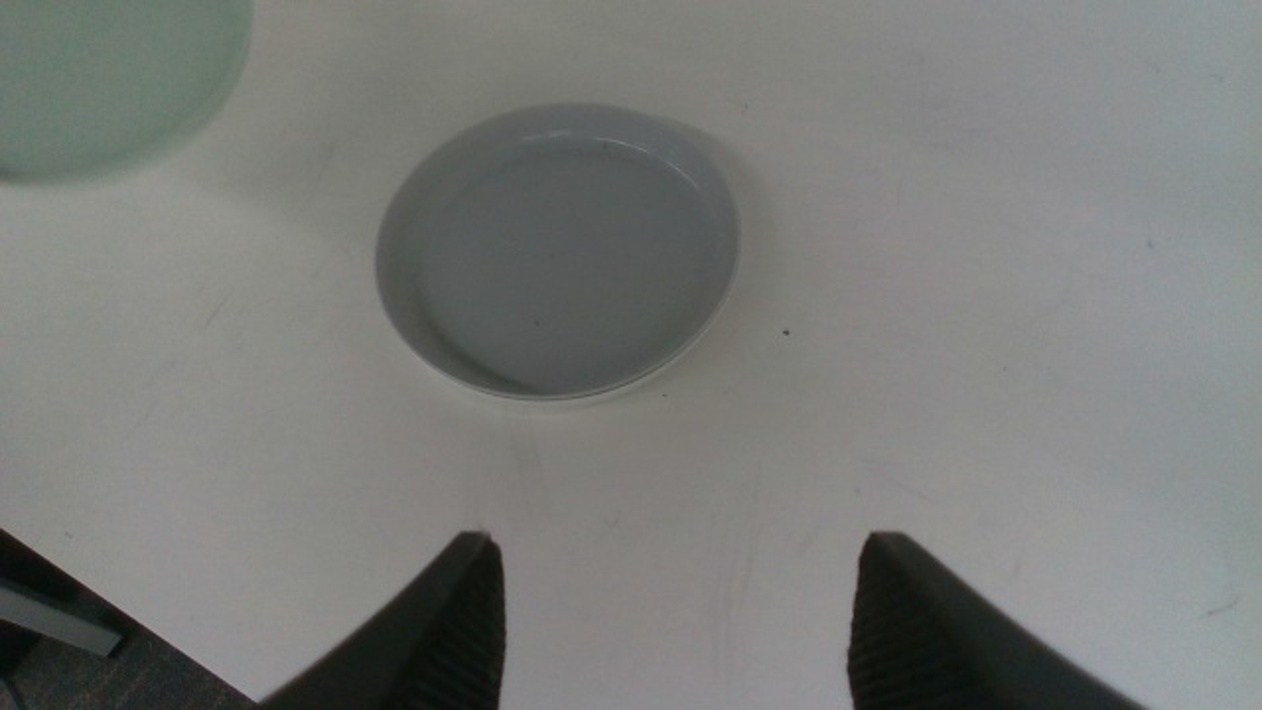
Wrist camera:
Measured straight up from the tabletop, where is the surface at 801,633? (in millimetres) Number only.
0

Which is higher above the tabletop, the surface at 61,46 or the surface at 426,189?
surface at 61,46

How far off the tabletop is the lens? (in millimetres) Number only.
370

